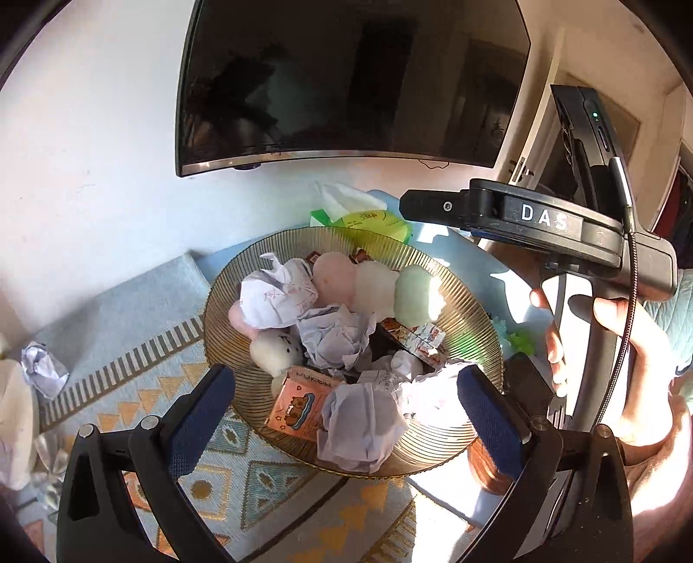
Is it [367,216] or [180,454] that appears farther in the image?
[367,216]

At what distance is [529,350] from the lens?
28.1 centimetres

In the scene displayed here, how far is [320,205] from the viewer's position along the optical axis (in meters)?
0.377

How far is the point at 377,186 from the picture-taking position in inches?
17.45

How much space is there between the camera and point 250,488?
14.4cm

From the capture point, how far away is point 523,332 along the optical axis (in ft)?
0.941

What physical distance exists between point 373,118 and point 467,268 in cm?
22.4

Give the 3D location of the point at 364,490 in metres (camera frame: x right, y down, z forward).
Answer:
(0.015, 0.156, 0.159)

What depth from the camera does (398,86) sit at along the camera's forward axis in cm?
23.9

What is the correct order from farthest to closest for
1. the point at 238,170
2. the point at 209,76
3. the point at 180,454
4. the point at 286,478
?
1. the point at 238,170
2. the point at 286,478
3. the point at 209,76
4. the point at 180,454

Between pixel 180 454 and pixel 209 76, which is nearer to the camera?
pixel 180 454

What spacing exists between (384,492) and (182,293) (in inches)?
10.83

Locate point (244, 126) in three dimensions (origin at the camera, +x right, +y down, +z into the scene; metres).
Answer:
(-0.080, -0.127, 0.173)

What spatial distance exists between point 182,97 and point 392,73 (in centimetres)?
21.7

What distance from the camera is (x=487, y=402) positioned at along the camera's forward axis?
0.077 meters

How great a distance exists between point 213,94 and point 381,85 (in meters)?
0.180

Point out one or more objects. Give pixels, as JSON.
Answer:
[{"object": "heaped bowl", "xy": [470, 299]}]

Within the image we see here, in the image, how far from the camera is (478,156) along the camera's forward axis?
47.6 cm
